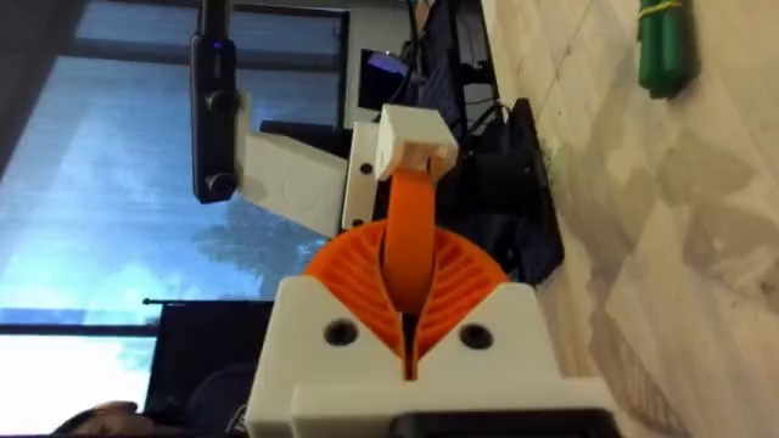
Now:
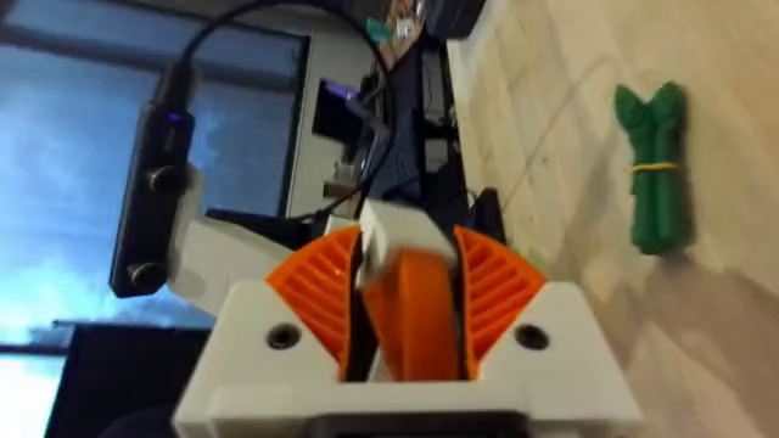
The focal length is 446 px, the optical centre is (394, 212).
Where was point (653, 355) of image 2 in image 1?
[672, 191]
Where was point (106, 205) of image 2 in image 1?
[182, 192]
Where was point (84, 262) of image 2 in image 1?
[168, 245]
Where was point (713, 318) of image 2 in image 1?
[721, 133]
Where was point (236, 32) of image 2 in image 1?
[280, 18]
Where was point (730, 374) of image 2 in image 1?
[738, 177]
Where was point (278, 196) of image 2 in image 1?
hidden
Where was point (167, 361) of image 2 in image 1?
[246, 327]
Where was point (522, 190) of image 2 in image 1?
[551, 92]
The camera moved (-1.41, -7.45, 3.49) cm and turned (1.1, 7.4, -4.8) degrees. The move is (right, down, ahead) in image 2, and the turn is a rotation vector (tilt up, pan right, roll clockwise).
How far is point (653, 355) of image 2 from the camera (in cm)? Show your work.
Same point in image 1: (672, 191)
Lens distortion: small
Corrected for the turn = (672, 191) rotated by (-1.1, -7.4, 4.8) degrees = (598, 220)
Disparity in y = 220 - 355 = -135 px
Pixels from centre = 220 - 212 = 8 px
Depth = (focal length · move down - pixels from centre · move ahead) / disparity = (446 · (-7.45) - 8 · 3.49) / (-135) = (-3322.7 - 27.92) / (-135) = -3350.62 / (-135) = 24.8 cm
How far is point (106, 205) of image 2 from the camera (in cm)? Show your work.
Same point in image 1: (182, 192)
Lens distortion: small
Corrected for the turn = (182, 192) rotated by (-1.1, -7.4, 4.8) degrees = (109, 178)
Disparity in y = 178 - 205 = -27 px
Pixels from centre = 178 - 212 = -34 px
Depth = (focal length · move down - pixels from centre · move ahead) / disparity = (446 · (-7.45) - (-34) · 3.49) / (-27) = (-3322.7 - (-118.66)) / (-27) = -3204.04 / (-27) = 118.7 cm
